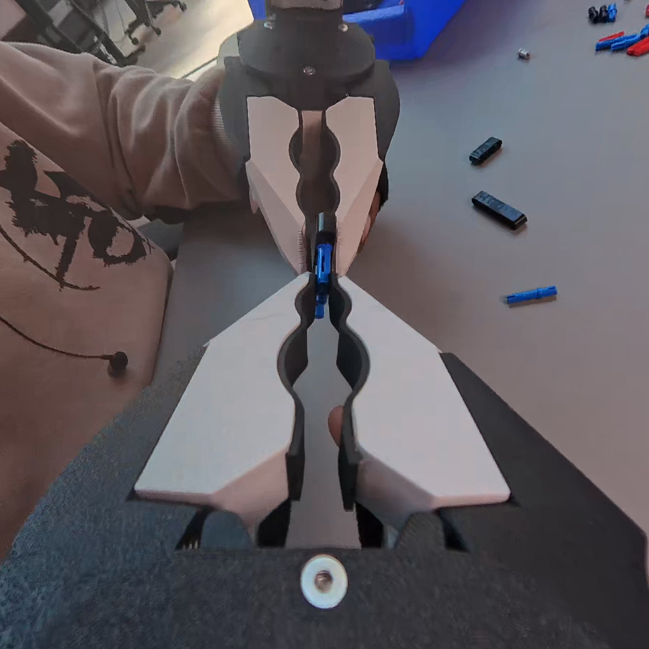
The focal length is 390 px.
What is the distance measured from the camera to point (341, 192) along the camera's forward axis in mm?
170

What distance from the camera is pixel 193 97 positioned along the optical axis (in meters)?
0.300

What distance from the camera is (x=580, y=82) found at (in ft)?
0.889

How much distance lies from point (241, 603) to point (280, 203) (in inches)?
5.83

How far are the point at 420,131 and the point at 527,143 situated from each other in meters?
0.089

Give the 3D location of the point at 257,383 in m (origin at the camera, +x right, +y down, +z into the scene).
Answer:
(-0.015, 0.013, 0.086)

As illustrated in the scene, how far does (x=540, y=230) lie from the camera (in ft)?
0.749

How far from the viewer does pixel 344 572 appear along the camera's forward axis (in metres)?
0.052

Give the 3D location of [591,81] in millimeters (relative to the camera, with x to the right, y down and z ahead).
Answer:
(189, -174, 268)

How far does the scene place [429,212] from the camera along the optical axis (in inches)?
10.70

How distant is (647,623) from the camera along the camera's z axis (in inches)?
2.00

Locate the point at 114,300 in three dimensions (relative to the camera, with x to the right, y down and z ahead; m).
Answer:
(-0.165, -0.020, 0.302)

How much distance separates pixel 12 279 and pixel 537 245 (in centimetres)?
32.9

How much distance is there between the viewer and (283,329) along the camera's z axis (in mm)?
102

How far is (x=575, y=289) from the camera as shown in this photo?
203mm

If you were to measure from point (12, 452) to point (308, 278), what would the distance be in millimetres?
219
